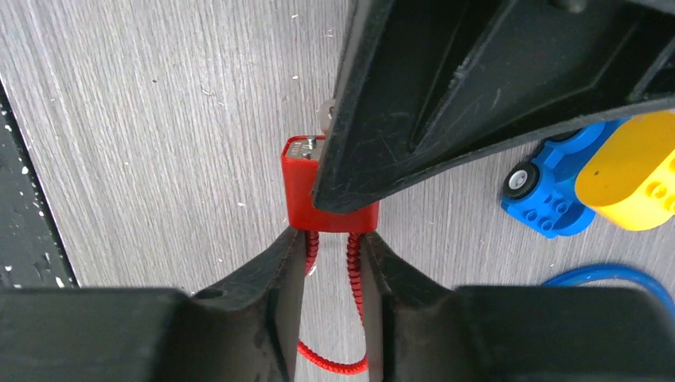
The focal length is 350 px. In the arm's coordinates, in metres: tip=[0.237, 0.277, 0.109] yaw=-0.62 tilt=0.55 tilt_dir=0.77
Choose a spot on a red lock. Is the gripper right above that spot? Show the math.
Red lock: pixel (308, 219)
Going straight down, the gripper lands at: (320, 169)
Gap right in the image ≈ -0.010 m
Gap up in the image ≈ 0.014 m, ignoring height (the point only appears below the landing spot because of the viewpoint)
Image right, in the arm's axes = (cos(yaw), sin(yaw)) = (cos(-0.62), sin(-0.62)) = (0.814, -0.581)
Image up, in the arm's axes = (-sin(yaw), cos(yaw)) = (0.581, 0.814)
Move = gap right * image right + gap up * image up = -0.010 * (0.814, -0.581) + 0.014 * (0.581, 0.814) = (0.000, 0.017) m
Target = tip + move = (0.237, 0.277) + (0.000, 0.017) = (0.237, 0.294) m
Length of the move = sqrt(0.000^2 + 0.017^2) = 0.017 m
Lined up (within 0.02 m)? 0.017 < 0.02, so yes
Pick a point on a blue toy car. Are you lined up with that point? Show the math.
Blue toy car: pixel (540, 200)
Going straight down, the gripper lands at: (320, 169)
Gap right in the image ≈ 0.148 m
Gap up in the image ≈ -0.017 m
Image right, in the arm's axes = (cos(yaw), sin(yaw)) = (cos(-0.62), sin(-0.62)) = (0.814, -0.581)
Image up, in the arm's axes = (-sin(yaw), cos(yaw)) = (0.581, 0.814)
Move = gap right * image right + gap up * image up = 0.148 * (0.814, -0.581) + (-0.017) * (0.581, 0.814) = (0.111, -0.100) m
Target = tip + move = (0.237, 0.277) + (0.111, -0.100) = (0.348, 0.177) m
Length of the move = sqrt(0.111^2 + (-0.100)^2) = 0.149 m
Lined up (within 0.02 m)? 0.149 >= 0.02, so no
